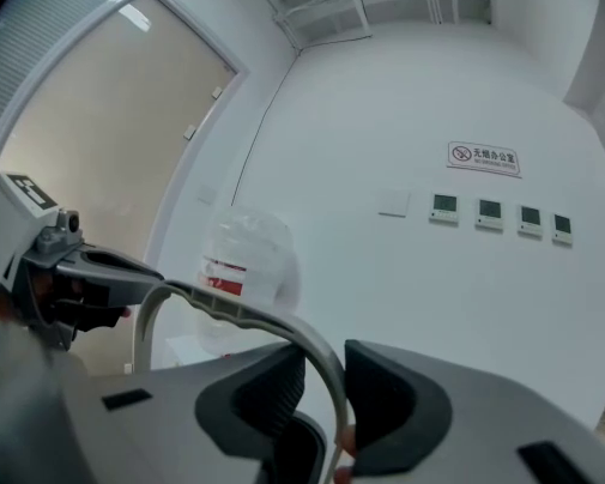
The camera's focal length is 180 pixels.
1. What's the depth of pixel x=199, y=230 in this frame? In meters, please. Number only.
1.000
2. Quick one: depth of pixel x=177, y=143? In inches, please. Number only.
34.0
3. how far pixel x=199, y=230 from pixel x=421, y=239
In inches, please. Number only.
42.9
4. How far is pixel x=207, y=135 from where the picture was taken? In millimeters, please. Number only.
963
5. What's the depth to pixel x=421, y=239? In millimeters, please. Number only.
447
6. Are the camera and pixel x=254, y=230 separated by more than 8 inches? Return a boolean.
true
